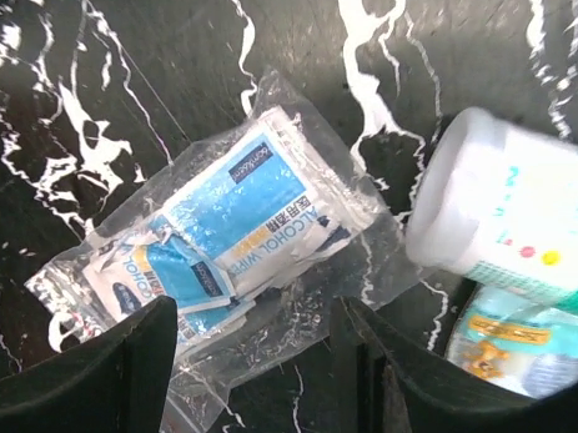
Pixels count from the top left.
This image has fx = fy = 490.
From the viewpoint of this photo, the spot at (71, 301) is 19 centimetres away.
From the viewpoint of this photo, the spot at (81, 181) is 18 centimetres away.
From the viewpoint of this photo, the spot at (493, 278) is 13 centimetres away.
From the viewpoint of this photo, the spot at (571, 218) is 12 centimetres away.
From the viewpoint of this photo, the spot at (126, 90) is 17 centimetres away.
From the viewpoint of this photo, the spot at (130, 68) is 17 centimetres away.
